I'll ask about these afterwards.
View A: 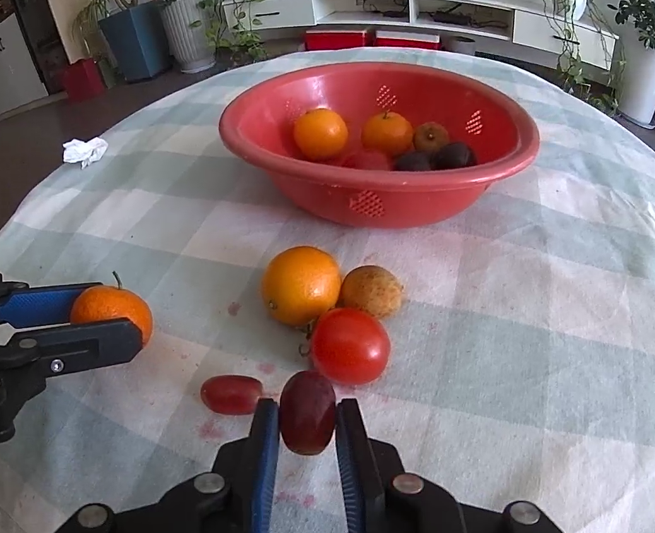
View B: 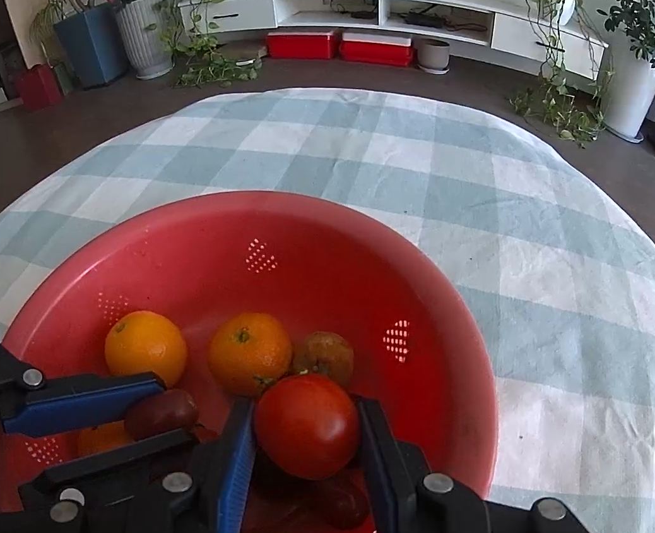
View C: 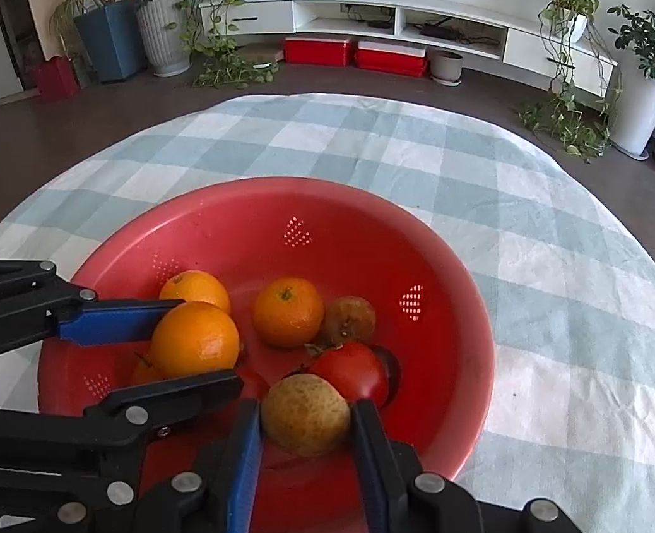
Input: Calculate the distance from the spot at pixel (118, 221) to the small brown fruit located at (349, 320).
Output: About 21.4cm
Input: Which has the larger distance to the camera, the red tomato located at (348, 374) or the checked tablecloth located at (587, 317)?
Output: The checked tablecloth
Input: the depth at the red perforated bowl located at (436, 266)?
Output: About 17.7cm
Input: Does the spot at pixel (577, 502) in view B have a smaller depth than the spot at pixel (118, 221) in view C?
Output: Yes
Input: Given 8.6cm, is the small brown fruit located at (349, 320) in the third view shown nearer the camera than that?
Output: No
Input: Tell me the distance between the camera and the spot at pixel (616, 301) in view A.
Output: About 17.7cm
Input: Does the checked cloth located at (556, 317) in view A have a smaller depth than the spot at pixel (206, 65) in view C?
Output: Yes
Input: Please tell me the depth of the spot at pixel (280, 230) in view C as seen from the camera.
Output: About 22.5cm
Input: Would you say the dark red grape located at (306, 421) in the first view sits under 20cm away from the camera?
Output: Yes
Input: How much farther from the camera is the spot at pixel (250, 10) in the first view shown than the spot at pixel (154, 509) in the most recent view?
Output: 167.4cm
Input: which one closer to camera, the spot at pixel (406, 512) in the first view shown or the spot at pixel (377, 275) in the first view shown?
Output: The spot at pixel (406, 512) in the first view shown
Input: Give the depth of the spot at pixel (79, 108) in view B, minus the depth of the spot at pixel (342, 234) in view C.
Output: 158.2cm
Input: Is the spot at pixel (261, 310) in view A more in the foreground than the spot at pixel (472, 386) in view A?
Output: No
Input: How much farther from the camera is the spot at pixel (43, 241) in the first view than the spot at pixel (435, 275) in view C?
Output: 8.2cm
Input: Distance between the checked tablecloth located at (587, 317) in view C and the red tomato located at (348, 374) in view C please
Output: About 18.8cm
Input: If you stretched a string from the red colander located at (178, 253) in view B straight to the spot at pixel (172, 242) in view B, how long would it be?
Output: About 0.7cm
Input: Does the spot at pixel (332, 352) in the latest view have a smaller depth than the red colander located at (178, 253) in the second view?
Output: Yes
